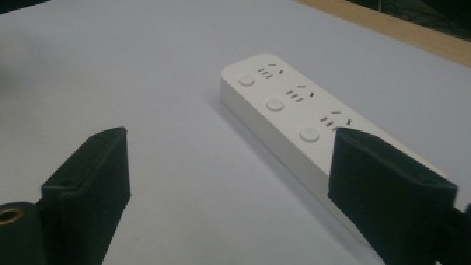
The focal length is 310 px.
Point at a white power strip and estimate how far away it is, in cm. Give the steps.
Pixel: (288, 110)
Edges: (288, 166), (347, 107)
Size in pixels = √((347 − 288)² + (166 − 107)²) = 83 px
Actual size ≈ 7.2 cm
Depth = focal length × actual size / size in pixels = 310 × 7.2 / 83 = 26.9 cm
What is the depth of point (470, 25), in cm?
152.6
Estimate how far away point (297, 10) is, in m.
0.45
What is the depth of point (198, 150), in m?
0.27
